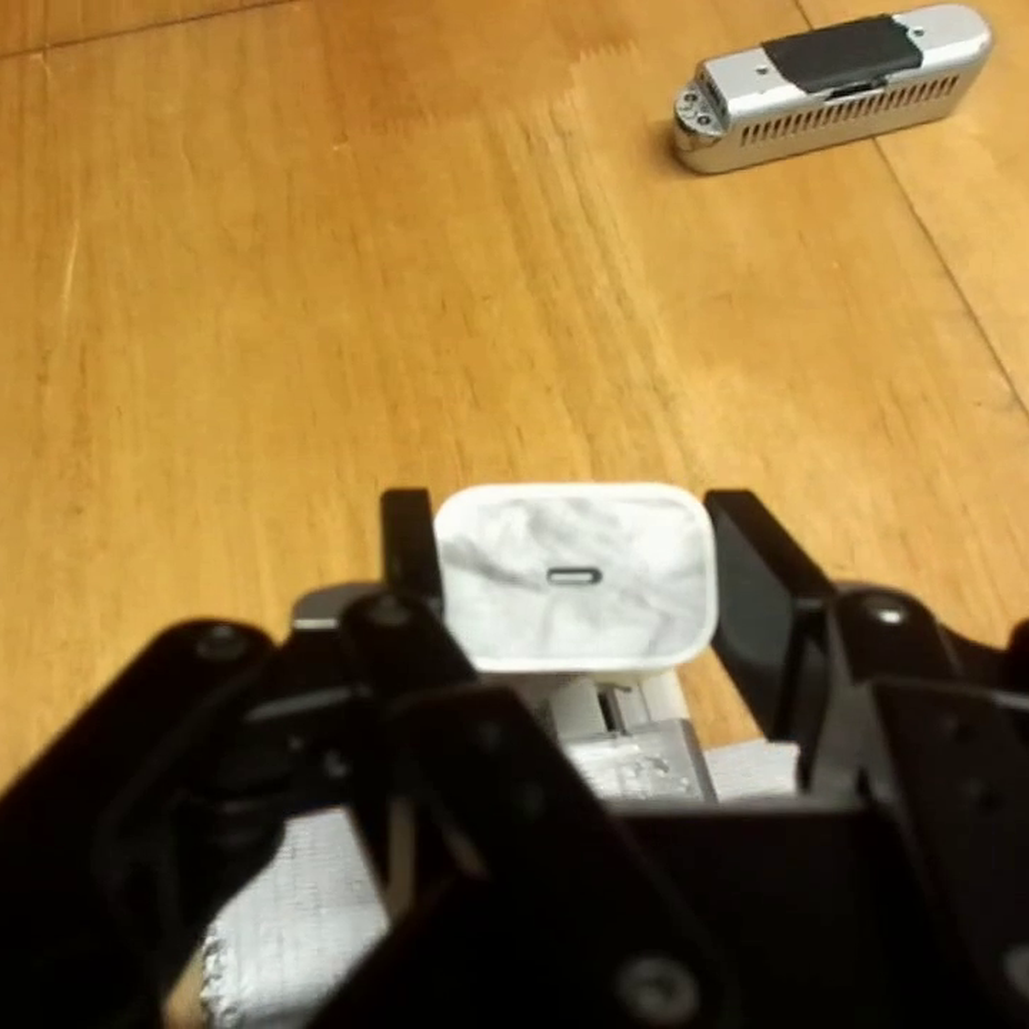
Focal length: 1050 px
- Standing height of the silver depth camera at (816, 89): 2.6 cm
